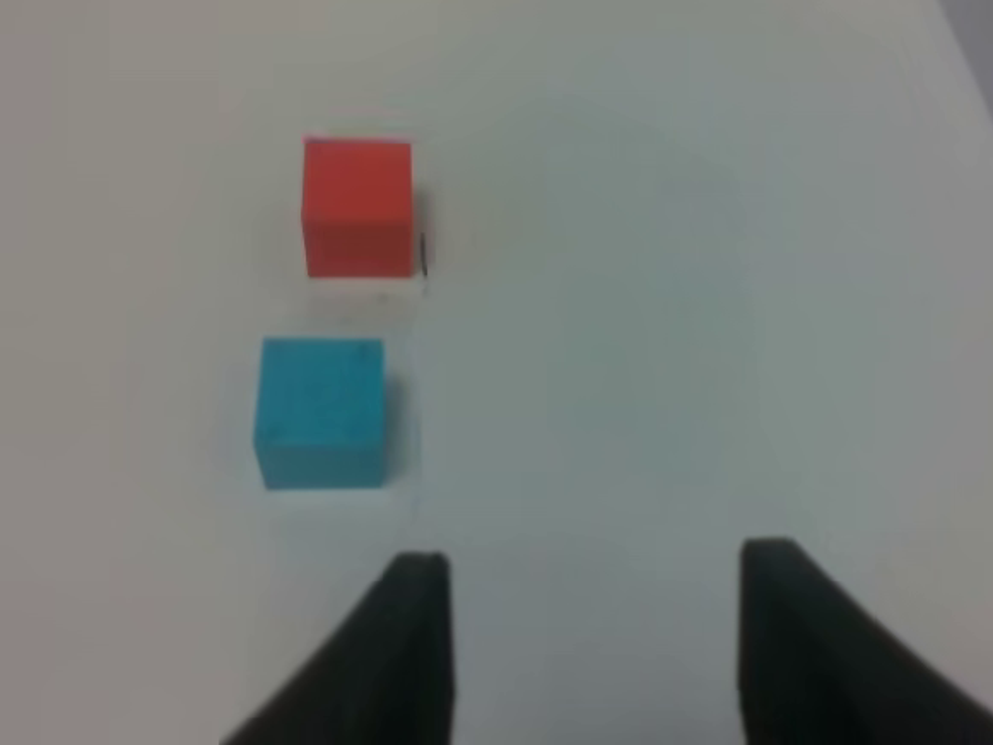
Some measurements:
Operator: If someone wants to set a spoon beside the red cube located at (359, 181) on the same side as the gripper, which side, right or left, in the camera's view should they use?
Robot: right
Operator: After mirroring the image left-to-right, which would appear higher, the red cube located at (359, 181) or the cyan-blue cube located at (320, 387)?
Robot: the red cube
